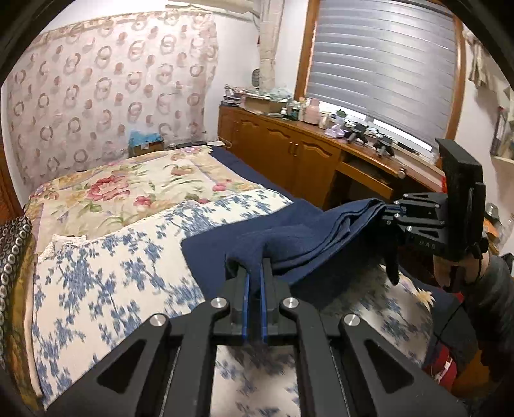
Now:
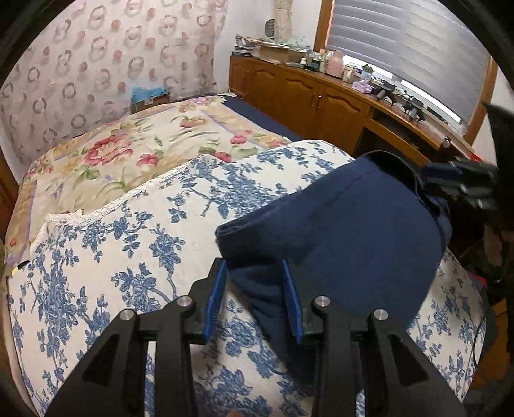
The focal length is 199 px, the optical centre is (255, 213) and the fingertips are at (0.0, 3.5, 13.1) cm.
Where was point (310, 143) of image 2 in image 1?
[256, 191]
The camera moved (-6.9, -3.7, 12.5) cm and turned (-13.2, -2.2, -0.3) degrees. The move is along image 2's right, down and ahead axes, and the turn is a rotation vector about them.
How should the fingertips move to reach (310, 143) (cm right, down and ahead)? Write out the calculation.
Same point in image 1: (256, 191)
Lens distortion: too large to triangulate
Estimated depth ≈ 30.1 cm
Right of the camera ≈ 9.0 cm
Down from the camera ≈ -11.5 cm
From the fingertips = (right, down, depth) − fingertips = (9.0, -11.5, 30.1) − (0.0, 3.5, 13.1) = (9.0, -15.0, 17.0) cm
Between the fingers? no
